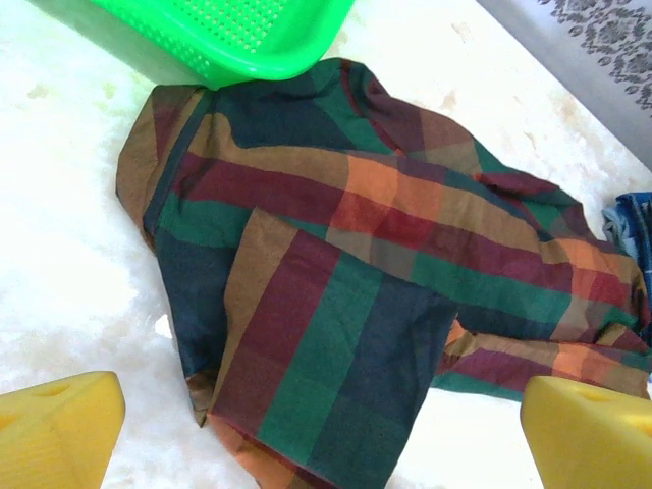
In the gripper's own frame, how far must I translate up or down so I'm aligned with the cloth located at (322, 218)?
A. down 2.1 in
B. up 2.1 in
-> A.
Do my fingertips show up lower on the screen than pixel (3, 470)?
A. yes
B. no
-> B.
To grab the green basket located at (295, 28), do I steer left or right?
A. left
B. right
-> A.
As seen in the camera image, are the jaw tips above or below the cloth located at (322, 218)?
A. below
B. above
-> A.
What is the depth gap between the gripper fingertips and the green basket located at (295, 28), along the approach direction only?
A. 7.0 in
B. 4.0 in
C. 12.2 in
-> C.
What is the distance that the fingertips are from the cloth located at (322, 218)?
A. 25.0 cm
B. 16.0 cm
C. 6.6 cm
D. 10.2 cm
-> A.
